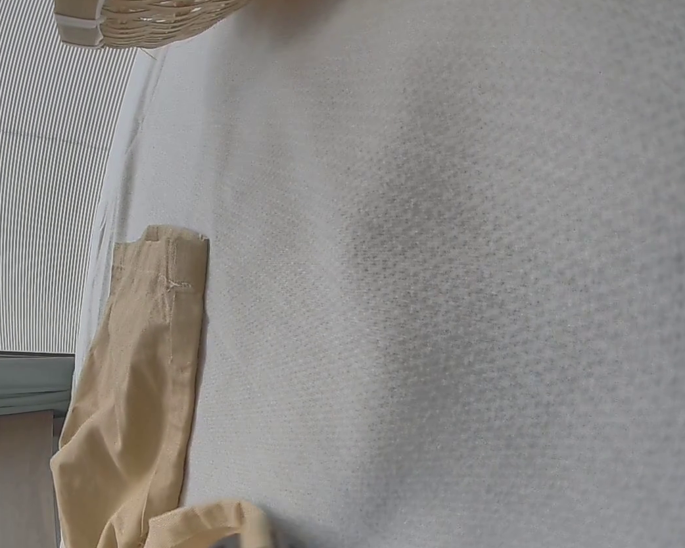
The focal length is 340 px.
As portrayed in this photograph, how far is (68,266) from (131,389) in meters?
1.121

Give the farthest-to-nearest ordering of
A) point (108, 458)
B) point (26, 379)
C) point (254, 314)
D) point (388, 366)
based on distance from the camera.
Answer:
1. point (26, 379)
2. point (108, 458)
3. point (254, 314)
4. point (388, 366)

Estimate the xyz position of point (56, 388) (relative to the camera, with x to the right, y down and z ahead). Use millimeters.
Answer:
(-1072, 387, 939)

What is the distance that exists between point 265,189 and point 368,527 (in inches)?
3.96

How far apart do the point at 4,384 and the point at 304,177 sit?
4.648 feet

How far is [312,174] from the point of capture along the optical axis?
0.093 m

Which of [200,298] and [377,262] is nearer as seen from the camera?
[377,262]

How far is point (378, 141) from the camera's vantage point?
7.7 cm

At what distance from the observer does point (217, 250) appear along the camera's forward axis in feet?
0.437

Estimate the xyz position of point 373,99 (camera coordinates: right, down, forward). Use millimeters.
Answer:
(8, -41, 79)

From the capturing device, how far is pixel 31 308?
88.0 cm

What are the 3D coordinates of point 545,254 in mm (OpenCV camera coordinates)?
(30, -4, 49)

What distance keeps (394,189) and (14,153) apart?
48.11 inches

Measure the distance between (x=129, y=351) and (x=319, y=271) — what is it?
0.128m

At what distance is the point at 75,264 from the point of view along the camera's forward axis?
93.3 cm

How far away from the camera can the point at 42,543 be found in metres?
0.521

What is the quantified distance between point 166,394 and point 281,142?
12.3cm

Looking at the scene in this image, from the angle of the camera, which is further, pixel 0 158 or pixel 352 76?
pixel 0 158

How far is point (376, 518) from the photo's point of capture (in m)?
0.061

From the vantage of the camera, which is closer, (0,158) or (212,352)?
(212,352)

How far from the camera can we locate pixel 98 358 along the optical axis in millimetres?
239

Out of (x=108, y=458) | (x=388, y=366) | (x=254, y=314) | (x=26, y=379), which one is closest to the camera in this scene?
(x=388, y=366)

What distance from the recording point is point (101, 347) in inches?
9.61
